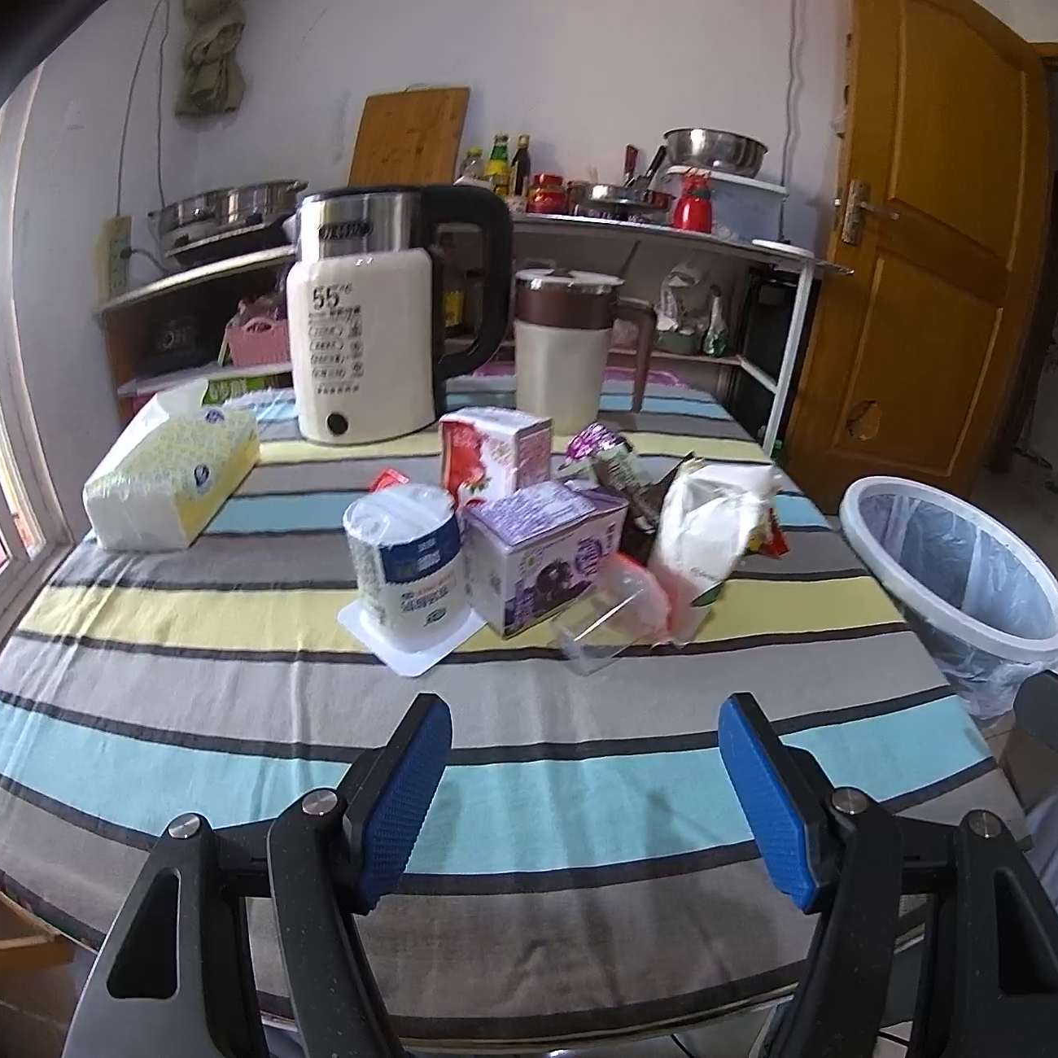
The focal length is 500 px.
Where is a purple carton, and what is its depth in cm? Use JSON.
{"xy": [546, 554], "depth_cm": 21.6}
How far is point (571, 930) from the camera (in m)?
0.127
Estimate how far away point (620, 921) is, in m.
0.131
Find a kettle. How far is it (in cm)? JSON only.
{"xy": [367, 334], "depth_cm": 33.4}
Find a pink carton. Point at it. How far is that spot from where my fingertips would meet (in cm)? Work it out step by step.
Where the fingertips would meet: at (587, 699), depth ~ 13.1 cm
Pink carton: at (497, 452), depth ~ 24.3 cm
Ahead = object depth - fingertip depth = 24.3 - 13.1 = 11.2 cm
Right of the fingertips ~ -4.5 cm
Down from the fingertips ~ -9.3 cm
Total distance = sqrt(ahead**2 + right**2 + down**2) = sqrt(11.2**2 + (-4.5)**2 + (-9.3)**2) = 15.2 cm
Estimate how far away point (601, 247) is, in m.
1.208
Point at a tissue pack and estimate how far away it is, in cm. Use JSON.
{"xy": [172, 473], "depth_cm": 23.5}
